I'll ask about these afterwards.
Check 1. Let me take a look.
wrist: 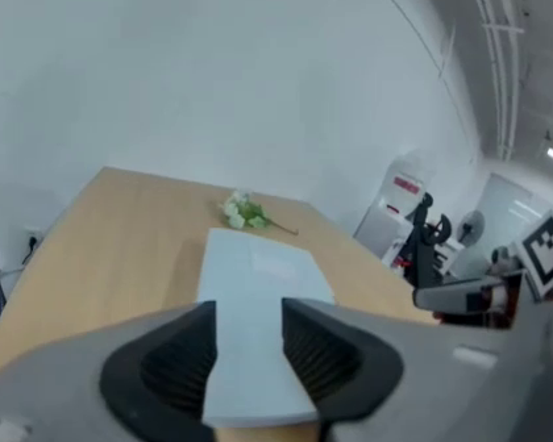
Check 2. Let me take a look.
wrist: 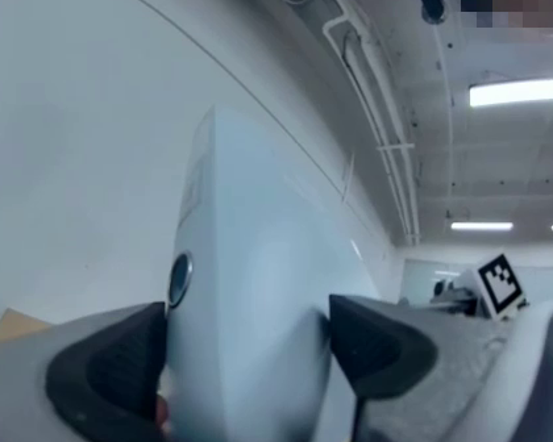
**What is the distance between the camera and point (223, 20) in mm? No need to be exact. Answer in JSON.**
{"estimate_mm": 846}

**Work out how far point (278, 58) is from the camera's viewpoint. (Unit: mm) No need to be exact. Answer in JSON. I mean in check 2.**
{"estimate_mm": 1246}

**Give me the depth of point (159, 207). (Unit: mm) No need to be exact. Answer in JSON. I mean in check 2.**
{"estimate_mm": 689}

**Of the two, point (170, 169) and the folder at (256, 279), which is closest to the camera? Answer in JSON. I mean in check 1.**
{"estimate": "folder at (256, 279)"}

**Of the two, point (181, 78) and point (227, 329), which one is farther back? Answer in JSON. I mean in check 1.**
{"estimate": "point (181, 78)"}

